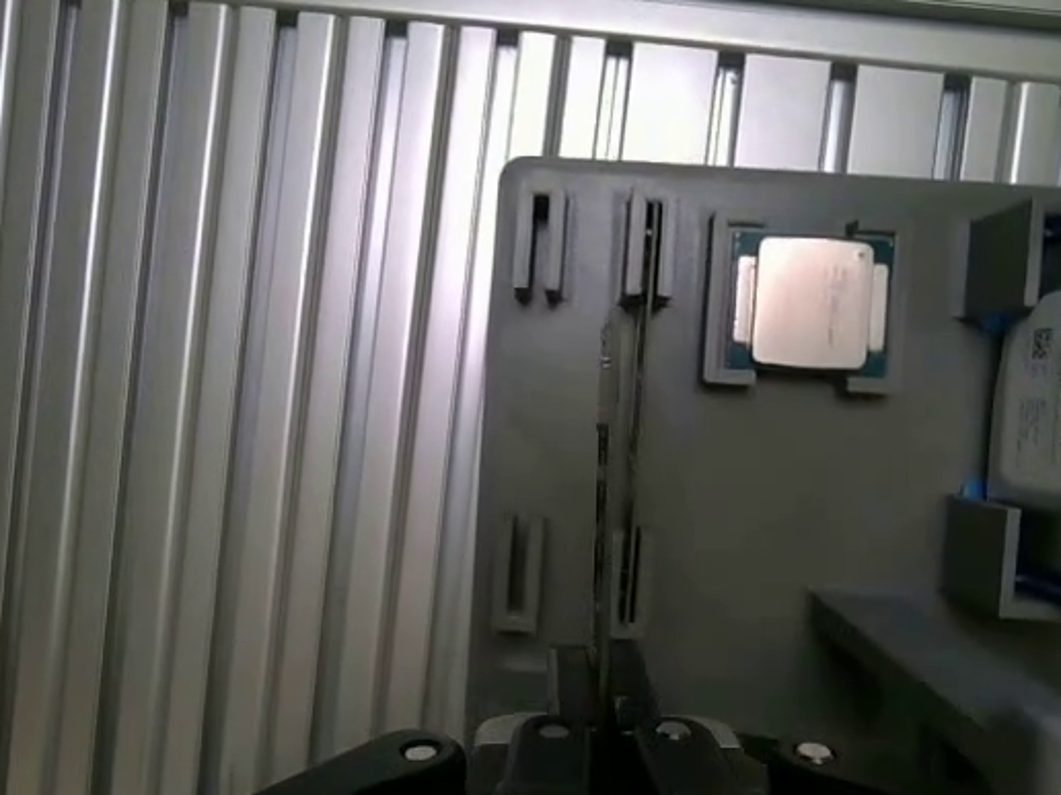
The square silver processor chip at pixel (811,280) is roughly 3.8 cm across.
